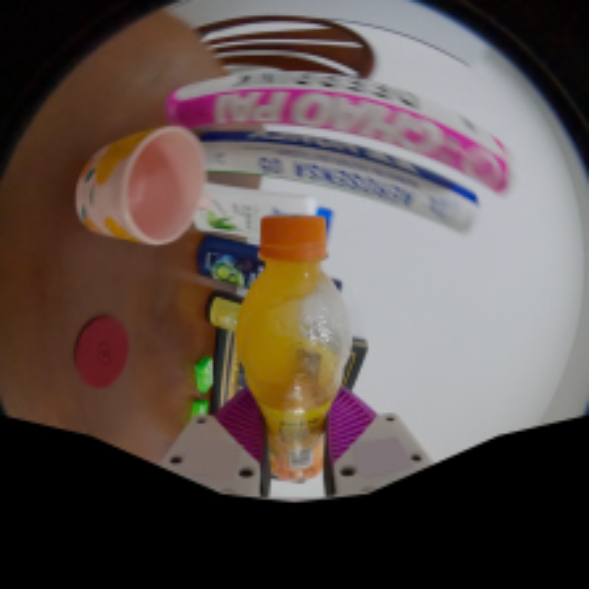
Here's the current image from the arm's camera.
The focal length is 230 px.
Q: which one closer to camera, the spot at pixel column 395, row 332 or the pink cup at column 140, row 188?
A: the pink cup at column 140, row 188
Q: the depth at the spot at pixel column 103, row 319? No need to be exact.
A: 19 centimeters
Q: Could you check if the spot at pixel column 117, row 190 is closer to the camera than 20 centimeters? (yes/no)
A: yes
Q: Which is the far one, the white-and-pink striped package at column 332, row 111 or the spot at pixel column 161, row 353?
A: the spot at pixel column 161, row 353
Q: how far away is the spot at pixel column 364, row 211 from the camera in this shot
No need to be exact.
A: 51 centimeters
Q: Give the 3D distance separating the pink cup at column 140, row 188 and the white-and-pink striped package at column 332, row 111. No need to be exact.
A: 20 centimeters
